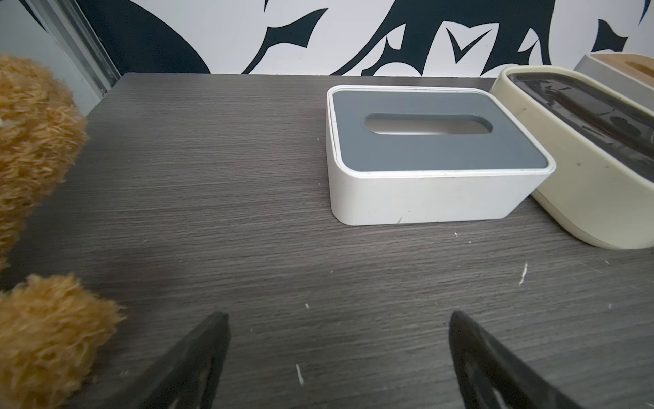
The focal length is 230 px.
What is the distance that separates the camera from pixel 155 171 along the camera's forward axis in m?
0.22

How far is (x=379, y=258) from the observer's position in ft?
0.60

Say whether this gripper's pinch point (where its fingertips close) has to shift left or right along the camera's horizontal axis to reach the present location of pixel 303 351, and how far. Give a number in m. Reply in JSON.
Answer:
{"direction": "left", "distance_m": 0.019}

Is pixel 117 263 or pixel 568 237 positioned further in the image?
pixel 568 237

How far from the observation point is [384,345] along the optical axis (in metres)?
0.15

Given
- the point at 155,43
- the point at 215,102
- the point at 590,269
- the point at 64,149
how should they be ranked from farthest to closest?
the point at 155,43, the point at 215,102, the point at 590,269, the point at 64,149

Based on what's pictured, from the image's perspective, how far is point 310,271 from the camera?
172mm

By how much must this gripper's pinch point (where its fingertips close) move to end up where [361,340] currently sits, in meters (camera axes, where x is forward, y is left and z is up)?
(0.052, -0.018, -0.036)

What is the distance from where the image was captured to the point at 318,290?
16.4cm

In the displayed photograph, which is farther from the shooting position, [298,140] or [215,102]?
[215,102]

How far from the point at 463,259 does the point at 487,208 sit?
46 mm

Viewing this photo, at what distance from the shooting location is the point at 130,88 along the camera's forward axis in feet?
1.06

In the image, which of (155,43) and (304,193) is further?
(155,43)

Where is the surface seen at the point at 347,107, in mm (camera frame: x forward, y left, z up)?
(201, -12, 74)

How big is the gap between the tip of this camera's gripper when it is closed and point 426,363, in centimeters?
8.8

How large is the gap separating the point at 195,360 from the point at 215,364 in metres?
0.02

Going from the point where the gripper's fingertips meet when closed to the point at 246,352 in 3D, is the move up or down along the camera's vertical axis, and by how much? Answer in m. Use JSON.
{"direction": "down", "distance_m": 0.038}

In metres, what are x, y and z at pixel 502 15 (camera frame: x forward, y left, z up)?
(0.384, -0.284, 0.287)

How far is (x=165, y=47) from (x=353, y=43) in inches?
11.54

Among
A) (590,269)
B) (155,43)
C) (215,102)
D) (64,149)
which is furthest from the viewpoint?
(155,43)

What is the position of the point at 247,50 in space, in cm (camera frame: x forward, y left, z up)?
(36.6, 13.7, 22.0)

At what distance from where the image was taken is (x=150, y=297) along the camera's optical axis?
0.15 metres

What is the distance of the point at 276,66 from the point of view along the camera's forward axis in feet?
1.27

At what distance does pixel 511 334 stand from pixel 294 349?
0.15 m

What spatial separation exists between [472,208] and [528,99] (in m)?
0.12

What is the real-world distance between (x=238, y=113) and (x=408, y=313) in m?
0.29

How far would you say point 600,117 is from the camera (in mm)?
223
